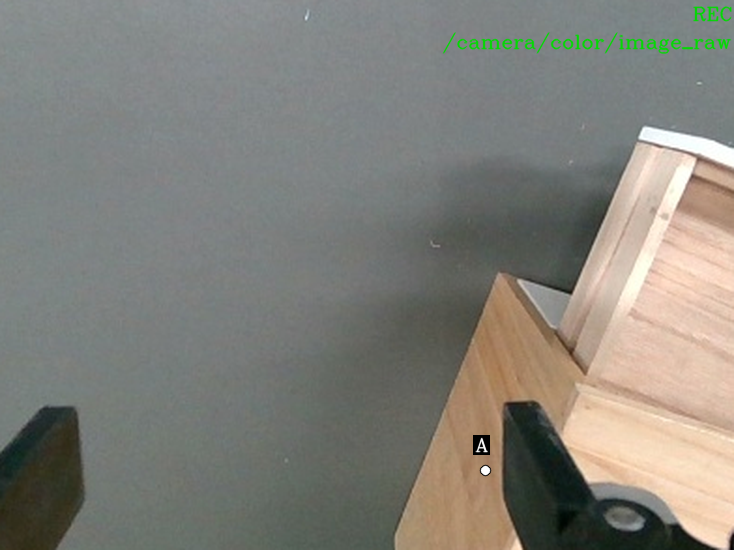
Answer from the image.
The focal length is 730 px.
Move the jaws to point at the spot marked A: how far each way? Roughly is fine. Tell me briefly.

Move 105 mm right and 156 mm down.

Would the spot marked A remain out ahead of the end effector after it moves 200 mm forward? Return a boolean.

True

